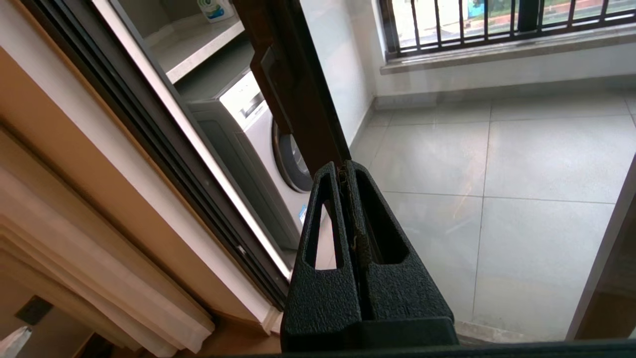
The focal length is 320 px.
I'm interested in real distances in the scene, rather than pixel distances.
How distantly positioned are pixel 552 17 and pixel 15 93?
2235mm

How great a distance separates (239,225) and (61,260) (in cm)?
52.9

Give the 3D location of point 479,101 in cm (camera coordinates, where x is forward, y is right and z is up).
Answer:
(191.1, 97.7, 48.4)

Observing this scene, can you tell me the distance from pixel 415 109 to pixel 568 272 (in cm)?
129.7

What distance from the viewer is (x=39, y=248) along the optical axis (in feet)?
2.946

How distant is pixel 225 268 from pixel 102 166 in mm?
502

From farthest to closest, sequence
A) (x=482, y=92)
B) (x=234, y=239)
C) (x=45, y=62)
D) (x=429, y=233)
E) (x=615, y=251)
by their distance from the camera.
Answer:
(x=482, y=92), (x=429, y=233), (x=234, y=239), (x=45, y=62), (x=615, y=251)

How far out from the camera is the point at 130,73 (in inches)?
31.30

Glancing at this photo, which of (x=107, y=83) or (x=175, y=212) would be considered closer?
(x=107, y=83)

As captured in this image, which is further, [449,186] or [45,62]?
[449,186]

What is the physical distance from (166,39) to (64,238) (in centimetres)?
113.0

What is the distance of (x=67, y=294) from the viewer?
3.603 ft

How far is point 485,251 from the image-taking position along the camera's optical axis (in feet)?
4.019

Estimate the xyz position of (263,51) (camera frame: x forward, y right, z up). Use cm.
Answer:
(45.1, -8.1, 18.5)

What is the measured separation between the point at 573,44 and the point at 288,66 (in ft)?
5.805

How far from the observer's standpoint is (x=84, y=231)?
0.950 meters

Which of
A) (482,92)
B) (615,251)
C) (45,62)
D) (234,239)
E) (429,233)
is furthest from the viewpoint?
(482,92)

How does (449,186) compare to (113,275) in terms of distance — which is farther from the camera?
(449,186)

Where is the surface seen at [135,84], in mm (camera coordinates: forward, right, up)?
(803, -473, 249)

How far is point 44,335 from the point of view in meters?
1.356

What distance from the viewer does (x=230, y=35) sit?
1.325 meters

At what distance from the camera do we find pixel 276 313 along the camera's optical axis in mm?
1302

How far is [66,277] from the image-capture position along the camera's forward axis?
98.8 centimetres
